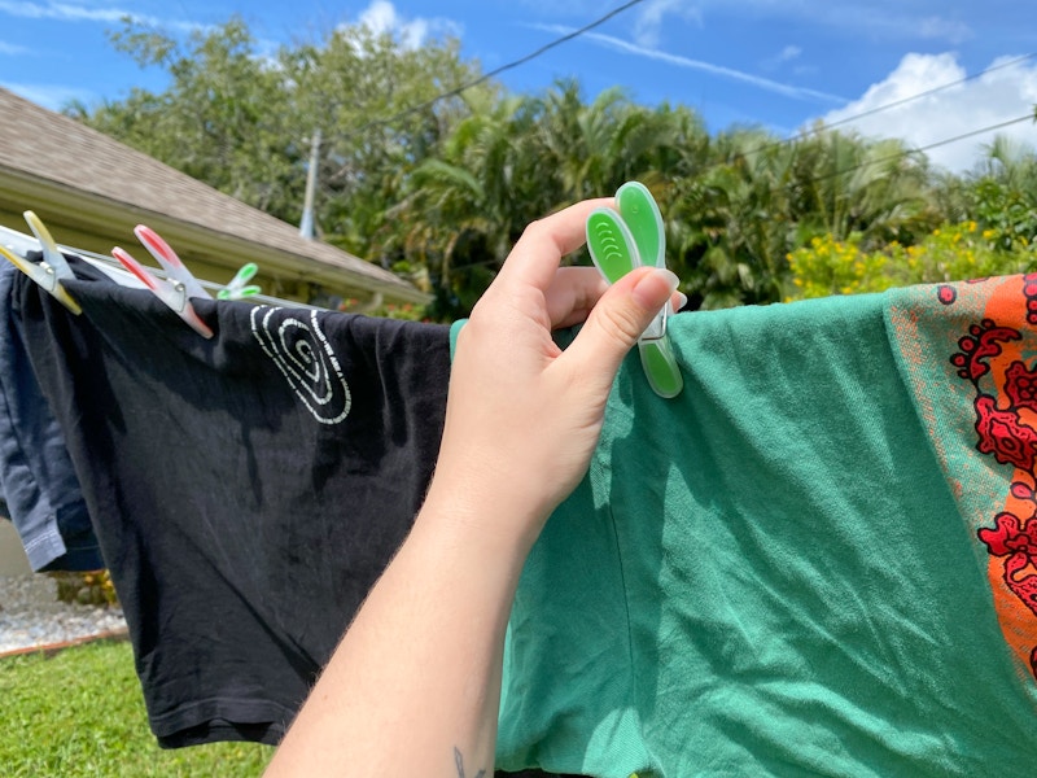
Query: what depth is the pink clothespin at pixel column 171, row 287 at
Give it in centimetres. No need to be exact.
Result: ~58 centimetres.
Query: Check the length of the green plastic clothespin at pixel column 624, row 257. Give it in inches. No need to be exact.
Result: ~3 inches.
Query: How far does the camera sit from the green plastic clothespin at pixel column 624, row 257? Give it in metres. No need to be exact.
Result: ~0.44 metres.
